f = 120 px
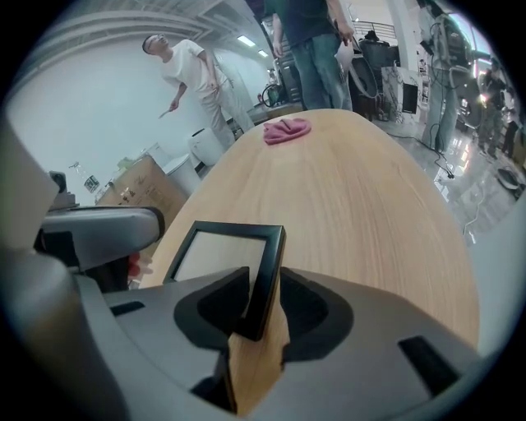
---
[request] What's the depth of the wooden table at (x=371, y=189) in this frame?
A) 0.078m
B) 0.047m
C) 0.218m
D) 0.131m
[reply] D
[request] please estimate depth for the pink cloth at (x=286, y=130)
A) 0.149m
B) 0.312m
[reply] B
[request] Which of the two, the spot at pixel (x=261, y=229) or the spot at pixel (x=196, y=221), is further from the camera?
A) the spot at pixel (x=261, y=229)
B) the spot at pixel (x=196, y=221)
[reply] B
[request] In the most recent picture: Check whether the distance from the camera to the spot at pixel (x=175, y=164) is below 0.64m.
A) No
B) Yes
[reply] A
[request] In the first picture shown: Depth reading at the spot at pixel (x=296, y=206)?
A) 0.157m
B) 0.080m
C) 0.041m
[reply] A
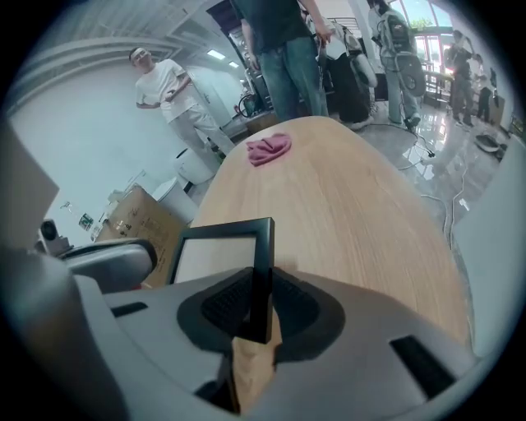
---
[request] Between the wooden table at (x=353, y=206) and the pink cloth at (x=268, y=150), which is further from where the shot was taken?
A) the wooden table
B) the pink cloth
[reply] B
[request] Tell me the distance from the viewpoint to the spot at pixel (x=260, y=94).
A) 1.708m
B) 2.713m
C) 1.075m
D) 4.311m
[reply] A
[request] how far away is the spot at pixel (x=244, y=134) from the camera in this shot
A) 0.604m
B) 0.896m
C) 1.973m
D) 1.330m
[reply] C
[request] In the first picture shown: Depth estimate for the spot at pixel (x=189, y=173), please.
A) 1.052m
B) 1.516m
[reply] A
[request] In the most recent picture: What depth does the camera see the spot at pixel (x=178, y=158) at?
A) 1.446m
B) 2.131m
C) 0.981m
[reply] A
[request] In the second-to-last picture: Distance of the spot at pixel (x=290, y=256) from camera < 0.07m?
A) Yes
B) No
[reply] B
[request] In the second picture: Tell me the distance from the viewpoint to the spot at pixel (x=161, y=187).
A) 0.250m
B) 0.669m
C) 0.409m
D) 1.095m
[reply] D
